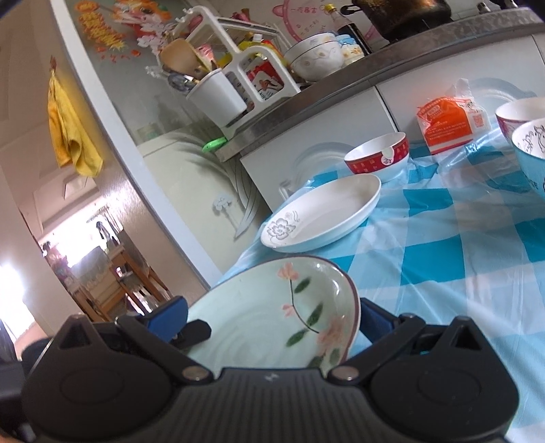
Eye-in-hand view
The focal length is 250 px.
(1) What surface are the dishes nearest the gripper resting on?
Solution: They are on a table covered with a blue and white checked cloth.
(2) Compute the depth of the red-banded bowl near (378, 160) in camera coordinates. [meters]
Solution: The red-banded bowl near (378, 160) lies at roughly 0.299 m from the camera.
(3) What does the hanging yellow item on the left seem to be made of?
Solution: It seems to be made of soft fabric or thin, flexible material.
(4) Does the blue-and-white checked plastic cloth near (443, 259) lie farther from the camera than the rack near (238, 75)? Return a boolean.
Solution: false
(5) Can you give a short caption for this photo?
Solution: Gripper near dishes on a covered table
